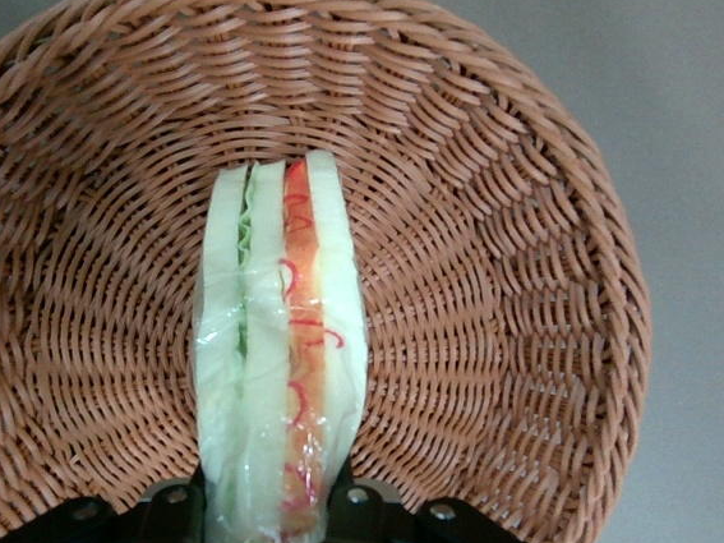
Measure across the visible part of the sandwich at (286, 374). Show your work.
Actual span ≈ 4.9 cm
Opposite edges: (194, 374), (367, 374)
Span in pixels = 367 − 194 = 173 px
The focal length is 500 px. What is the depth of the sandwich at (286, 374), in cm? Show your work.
Depth = focal length × actual span ÷ span in pixels = 500 × 4.9 ÷ 173 = 14.2 cm
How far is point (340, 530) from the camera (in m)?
0.101
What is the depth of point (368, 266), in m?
0.219
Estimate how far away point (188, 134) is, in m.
0.209
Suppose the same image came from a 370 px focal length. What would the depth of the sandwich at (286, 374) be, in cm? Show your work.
Depth = focal length × actual span ÷ span in pixels = 370 × 4.9 ÷ 173 = 10.5 cm
